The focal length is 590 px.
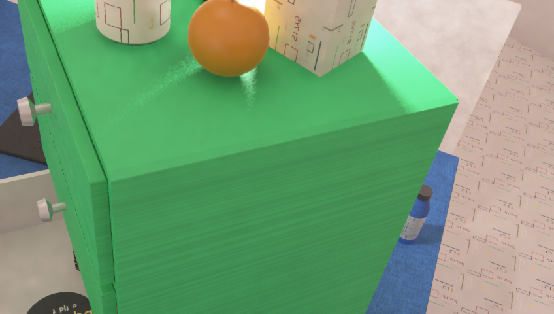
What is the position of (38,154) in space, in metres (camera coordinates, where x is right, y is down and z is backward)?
(-0.477, -0.005, -1.181)

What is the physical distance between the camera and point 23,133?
3.996ft

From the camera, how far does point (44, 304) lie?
2.213ft

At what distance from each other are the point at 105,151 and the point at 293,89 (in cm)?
17.3

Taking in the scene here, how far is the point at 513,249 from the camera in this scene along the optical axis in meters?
2.265

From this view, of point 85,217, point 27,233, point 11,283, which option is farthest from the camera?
point 27,233

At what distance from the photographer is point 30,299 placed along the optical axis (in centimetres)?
79.3

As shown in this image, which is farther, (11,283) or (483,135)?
(483,135)

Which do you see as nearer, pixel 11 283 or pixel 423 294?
pixel 11 283

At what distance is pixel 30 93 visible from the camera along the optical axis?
1312 millimetres

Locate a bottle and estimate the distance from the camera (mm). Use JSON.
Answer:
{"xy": [416, 216], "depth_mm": 1107}

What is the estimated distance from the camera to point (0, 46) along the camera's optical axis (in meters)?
1.443

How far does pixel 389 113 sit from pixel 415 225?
2.160ft

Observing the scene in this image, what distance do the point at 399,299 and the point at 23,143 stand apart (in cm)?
79.9

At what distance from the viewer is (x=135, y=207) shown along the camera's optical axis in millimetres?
434

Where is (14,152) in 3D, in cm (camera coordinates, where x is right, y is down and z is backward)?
(-52.3, -0.8, -117.6)

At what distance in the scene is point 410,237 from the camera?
3.761ft

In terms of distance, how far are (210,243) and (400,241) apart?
0.724m
